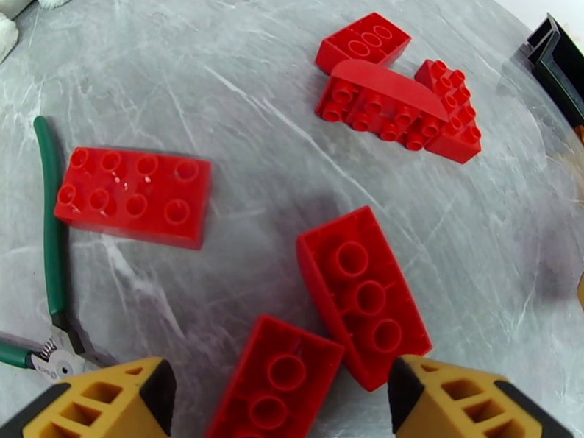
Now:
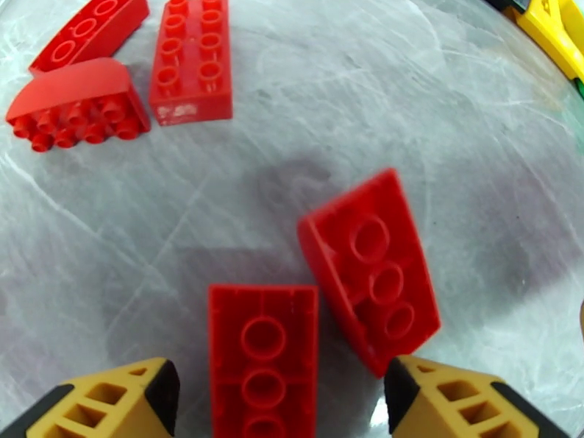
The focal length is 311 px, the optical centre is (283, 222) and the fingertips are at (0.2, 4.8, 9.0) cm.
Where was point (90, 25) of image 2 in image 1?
[376, 40]
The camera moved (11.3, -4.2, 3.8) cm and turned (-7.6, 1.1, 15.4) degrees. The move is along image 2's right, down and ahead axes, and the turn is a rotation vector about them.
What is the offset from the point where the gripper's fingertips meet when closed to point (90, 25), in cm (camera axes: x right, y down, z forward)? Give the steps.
Match in image 1: (376, 40)
Lens distortion: too large to triangulate
Depth by eye ≈ 10.2 cm
Right of the camera ≈ -9.5 cm
Down from the camera ≈ -9.6 cm
Offset = (right, down, depth) - fingertips = (-9.5, -9.6, 10.2) - (0.2, 4.8, 9.0) = (-9.7, -14.4, 1.2) cm
If I closed now, would that point be between the fingertips? no
